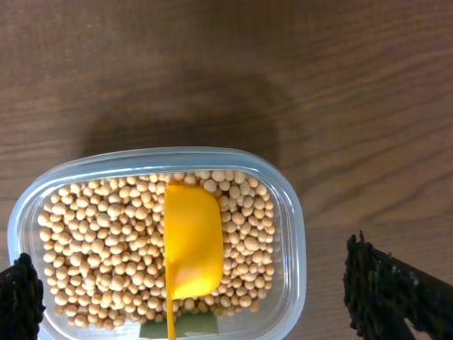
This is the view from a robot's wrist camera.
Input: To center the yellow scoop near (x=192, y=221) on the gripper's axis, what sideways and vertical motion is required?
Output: right 0.5 cm, then down 2.4 cm
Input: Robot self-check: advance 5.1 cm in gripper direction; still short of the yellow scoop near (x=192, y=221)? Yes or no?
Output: yes
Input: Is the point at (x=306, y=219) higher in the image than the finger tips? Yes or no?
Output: yes
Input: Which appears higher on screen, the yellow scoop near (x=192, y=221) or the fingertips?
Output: the yellow scoop near (x=192, y=221)
